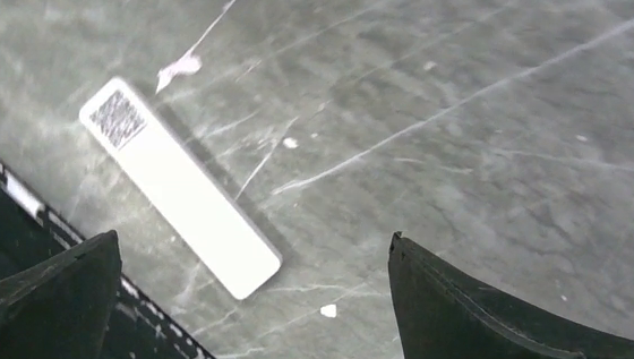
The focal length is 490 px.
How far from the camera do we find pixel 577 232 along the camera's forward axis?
30.7cm

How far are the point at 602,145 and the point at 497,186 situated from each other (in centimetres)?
6.5

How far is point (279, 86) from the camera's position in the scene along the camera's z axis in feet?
0.986

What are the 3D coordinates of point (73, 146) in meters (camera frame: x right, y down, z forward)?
(-0.156, -0.021, 0.300)

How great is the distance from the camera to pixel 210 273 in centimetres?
30.4

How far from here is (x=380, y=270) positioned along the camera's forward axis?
0.306 metres

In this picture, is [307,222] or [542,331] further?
[307,222]

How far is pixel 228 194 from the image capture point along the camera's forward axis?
30.2 cm

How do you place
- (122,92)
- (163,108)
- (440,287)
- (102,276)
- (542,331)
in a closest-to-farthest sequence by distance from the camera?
(542,331), (440,287), (102,276), (122,92), (163,108)

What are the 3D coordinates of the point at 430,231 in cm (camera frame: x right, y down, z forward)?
(6.8, 3.2, 30.5)

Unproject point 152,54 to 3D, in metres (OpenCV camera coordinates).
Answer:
(-0.103, -0.078, 0.298)

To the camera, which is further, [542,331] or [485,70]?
[485,70]

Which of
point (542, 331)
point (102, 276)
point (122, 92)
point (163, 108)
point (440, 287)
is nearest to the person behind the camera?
point (542, 331)

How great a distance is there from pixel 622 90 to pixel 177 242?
0.924 feet

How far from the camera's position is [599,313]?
0.309 m

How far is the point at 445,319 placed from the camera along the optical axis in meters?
0.103

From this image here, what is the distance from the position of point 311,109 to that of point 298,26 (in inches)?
2.00

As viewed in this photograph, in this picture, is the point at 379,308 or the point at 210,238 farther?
the point at 379,308

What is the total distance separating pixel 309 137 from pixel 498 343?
0.757ft

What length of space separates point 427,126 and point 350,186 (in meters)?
0.058

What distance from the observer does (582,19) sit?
30.2 cm

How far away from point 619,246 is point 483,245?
79 mm

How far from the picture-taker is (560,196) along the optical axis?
30.6 centimetres
